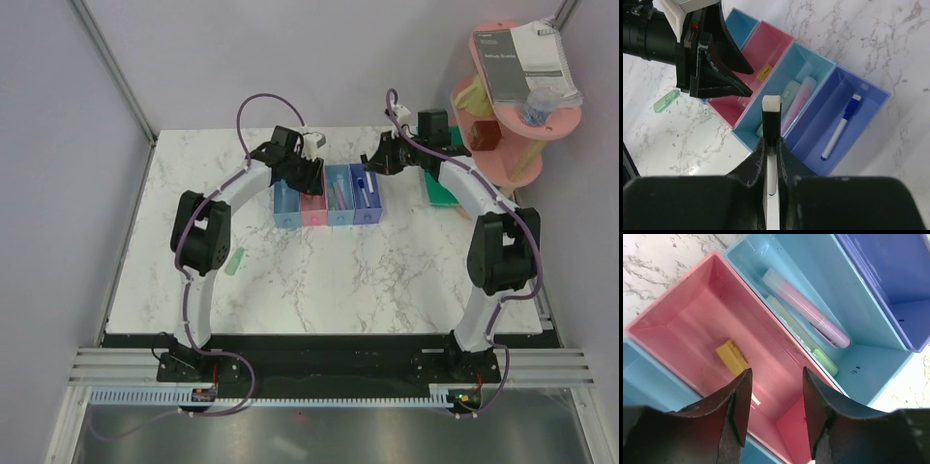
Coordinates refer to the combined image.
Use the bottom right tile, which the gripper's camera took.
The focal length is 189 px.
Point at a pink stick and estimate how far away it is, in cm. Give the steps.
Position in the image: (808, 308)
Opposite edges: (766, 273), (847, 346)
Apparent size = sqrt((847 - 766)**2 + (346 - 273)**2) = 109 px
Physical size ~ 11.5 cm
Distance = focal length * physical size / apparent size = 189 * 11.5 / 109 = 19.9 cm
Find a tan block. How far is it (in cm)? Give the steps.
Position in the image: (732, 357)
Opposite edges: (724, 363), (741, 352)
Apparent size = sqrt((741 - 724)**2 + (363 - 352)**2) = 20 px
Physical size ~ 1.9 cm
Distance = focal length * physical size / apparent size = 189 * 1.9 / 20 = 18.0 cm
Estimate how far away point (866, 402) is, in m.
0.164
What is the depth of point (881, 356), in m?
0.191
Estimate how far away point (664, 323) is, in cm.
16.3
